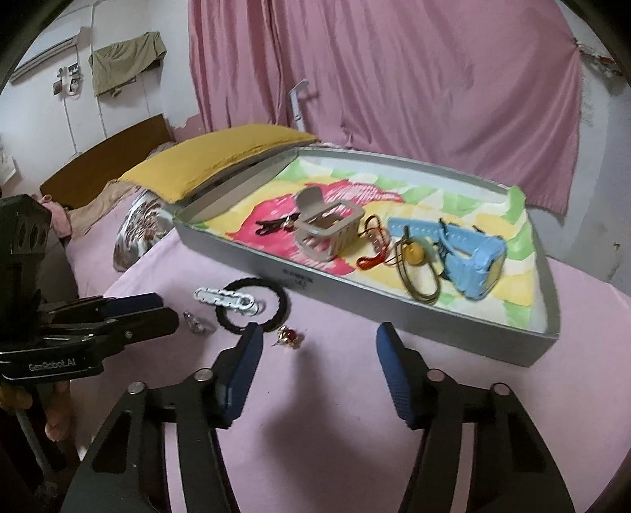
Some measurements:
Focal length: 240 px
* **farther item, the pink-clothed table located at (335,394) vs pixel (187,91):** pixel (187,91)
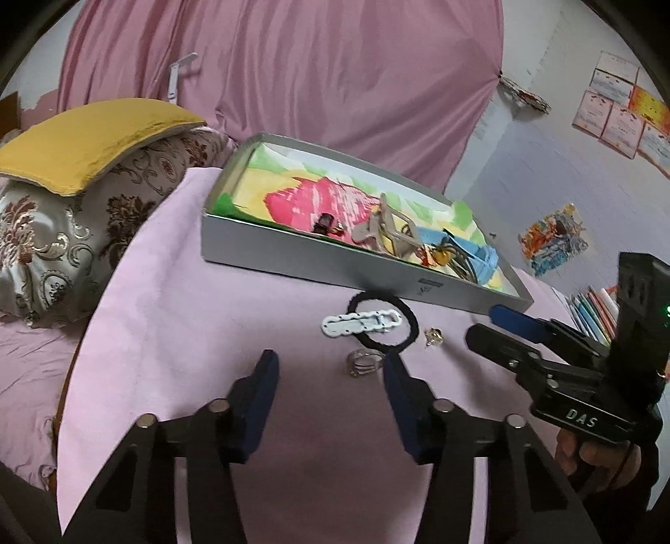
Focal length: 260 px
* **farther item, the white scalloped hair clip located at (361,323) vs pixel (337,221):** pixel (337,221)
